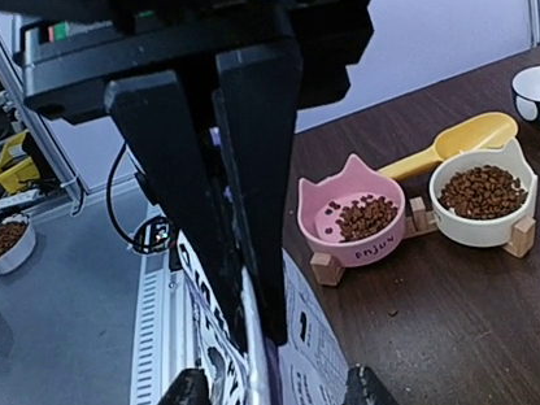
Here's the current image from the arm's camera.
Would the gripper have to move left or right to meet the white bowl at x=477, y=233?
right
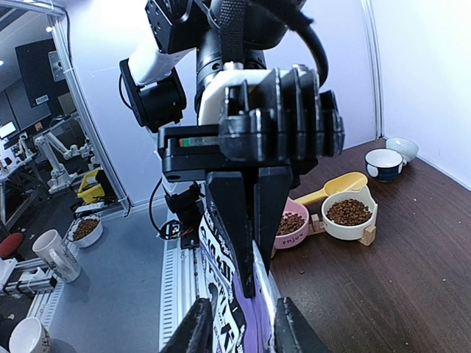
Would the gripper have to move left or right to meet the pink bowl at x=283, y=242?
right
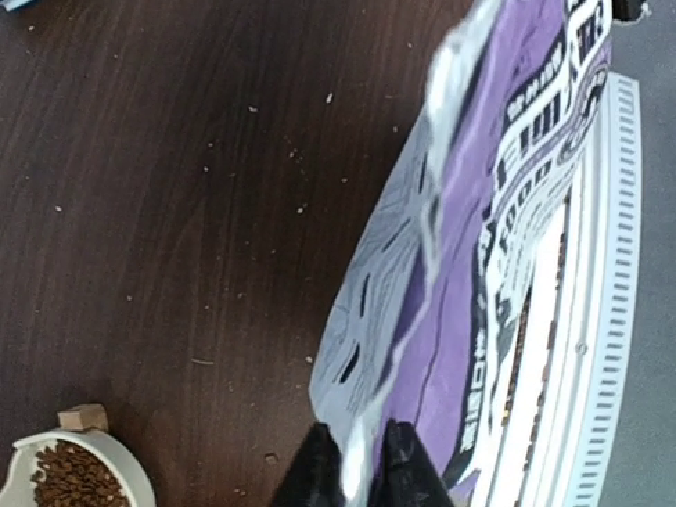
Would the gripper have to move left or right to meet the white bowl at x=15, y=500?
left
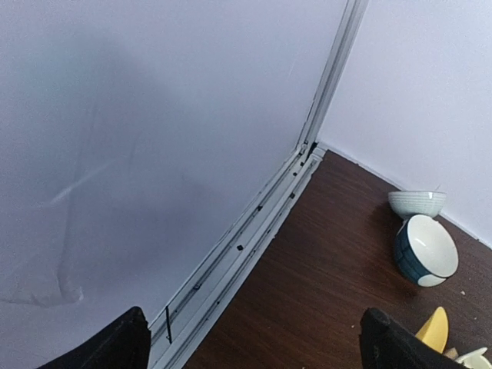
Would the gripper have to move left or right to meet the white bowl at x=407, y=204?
right
